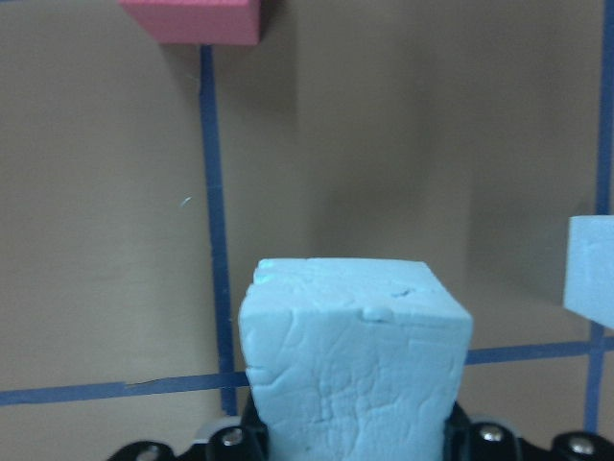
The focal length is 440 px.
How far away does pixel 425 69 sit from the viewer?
0.265 m

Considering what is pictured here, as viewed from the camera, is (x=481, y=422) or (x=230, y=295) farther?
(x=230, y=295)

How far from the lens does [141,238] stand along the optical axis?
0.260 metres

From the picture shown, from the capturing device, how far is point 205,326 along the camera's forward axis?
0.886 ft

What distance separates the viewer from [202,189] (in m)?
0.260

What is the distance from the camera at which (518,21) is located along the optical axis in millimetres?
268

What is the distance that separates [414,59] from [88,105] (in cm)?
18.9

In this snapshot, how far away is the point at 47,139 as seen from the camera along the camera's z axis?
0.248 m

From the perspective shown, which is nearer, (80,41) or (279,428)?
(279,428)

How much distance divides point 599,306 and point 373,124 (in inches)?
7.21

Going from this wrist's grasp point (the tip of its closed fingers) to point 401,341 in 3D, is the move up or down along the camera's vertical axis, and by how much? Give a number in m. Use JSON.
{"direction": "up", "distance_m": 0.028}

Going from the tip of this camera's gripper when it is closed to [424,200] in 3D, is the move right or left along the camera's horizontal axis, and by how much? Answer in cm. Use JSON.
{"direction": "right", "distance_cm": 5.9}

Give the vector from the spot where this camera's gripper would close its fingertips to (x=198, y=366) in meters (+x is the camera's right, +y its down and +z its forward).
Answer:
(-0.081, 0.025, 0.112)

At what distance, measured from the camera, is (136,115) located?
25.1cm

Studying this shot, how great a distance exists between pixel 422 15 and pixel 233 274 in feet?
0.621

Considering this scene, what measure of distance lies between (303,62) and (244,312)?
0.603 ft

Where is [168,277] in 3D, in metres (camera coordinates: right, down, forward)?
(-0.084, 0.027, 0.264)

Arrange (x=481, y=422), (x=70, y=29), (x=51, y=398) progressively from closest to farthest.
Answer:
1. (x=481, y=422)
2. (x=70, y=29)
3. (x=51, y=398)

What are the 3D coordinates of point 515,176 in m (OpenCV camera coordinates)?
(0.129, -0.035, 0.279)

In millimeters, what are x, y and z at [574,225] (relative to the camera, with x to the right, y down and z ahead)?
(171, -5, 287)

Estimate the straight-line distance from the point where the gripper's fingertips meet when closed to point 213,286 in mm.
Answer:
131

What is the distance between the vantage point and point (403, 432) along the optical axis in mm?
121

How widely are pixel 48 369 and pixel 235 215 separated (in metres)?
0.144

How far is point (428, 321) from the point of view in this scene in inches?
4.65

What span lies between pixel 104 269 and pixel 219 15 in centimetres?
15.6

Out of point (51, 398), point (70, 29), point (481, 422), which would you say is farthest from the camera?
point (51, 398)

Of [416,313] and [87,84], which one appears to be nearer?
[416,313]
